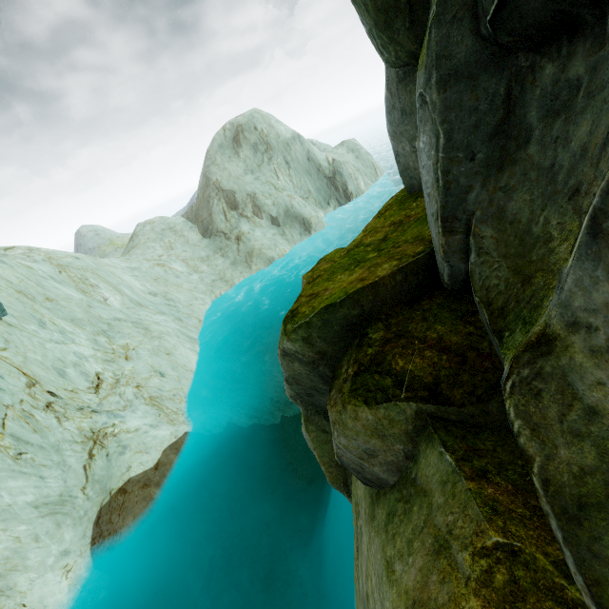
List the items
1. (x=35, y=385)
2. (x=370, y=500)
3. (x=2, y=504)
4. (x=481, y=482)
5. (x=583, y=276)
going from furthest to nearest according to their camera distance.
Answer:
(x=35, y=385)
(x=2, y=504)
(x=370, y=500)
(x=481, y=482)
(x=583, y=276)

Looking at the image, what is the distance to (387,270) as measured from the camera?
5242 mm

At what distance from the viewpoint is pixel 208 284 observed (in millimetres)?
27703

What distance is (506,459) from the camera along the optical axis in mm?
3059

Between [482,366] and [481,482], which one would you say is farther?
[482,366]

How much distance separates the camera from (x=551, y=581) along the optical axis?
2.15 m

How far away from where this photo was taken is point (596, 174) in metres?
2.46

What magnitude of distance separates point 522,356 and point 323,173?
38.8 m

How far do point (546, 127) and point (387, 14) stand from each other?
3198mm

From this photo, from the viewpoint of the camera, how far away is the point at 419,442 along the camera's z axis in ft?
12.6

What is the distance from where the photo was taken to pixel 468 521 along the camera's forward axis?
2.70m

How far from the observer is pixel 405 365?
4.31 meters

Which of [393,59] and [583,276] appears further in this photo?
[393,59]

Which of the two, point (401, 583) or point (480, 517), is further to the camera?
point (401, 583)

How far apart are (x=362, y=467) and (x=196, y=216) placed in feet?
109

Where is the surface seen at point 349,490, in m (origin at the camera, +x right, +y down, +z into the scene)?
(1.16, 4.79, 7.84)

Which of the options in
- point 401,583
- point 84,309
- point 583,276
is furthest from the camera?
point 84,309

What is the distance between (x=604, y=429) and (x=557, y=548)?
4.50 feet

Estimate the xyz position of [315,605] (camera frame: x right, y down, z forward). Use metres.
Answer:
(0.33, 9.21, 9.31)

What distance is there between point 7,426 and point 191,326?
11799 mm

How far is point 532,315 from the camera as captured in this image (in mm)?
2848

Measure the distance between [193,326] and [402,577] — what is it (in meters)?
21.2

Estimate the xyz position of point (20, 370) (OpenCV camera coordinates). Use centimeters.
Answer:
(-1130, 263, 1212)
